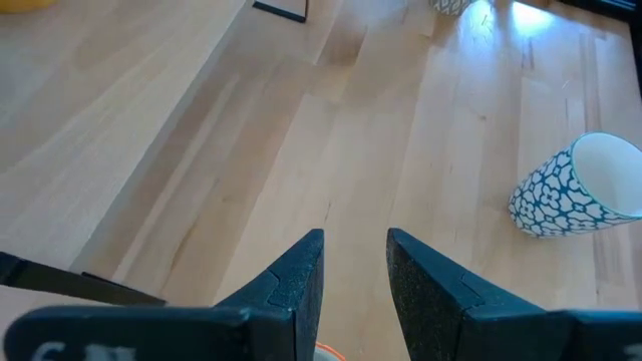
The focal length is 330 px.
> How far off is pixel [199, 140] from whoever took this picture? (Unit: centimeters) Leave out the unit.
36.3
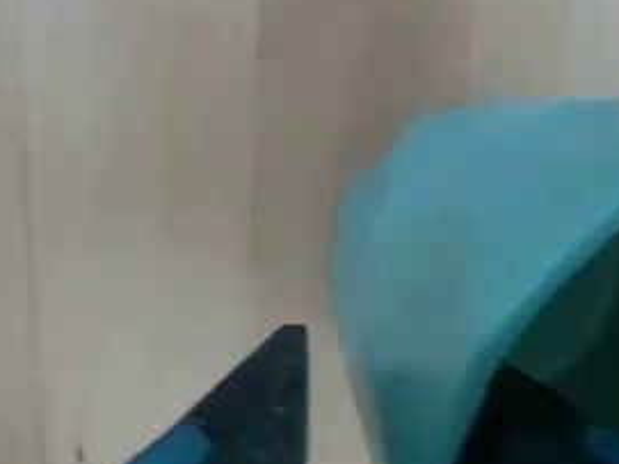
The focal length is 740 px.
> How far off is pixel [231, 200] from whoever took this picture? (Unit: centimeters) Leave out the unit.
15.9
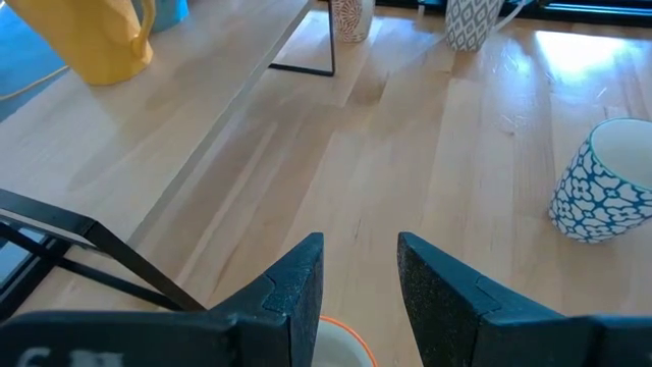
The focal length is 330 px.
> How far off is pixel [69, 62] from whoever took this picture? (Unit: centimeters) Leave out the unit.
29.6
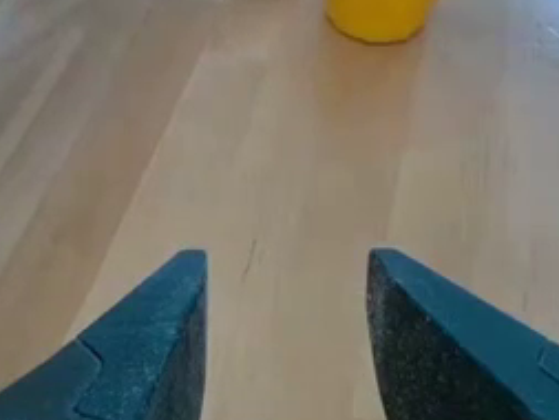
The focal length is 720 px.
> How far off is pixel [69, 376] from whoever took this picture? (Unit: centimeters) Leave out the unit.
6.6
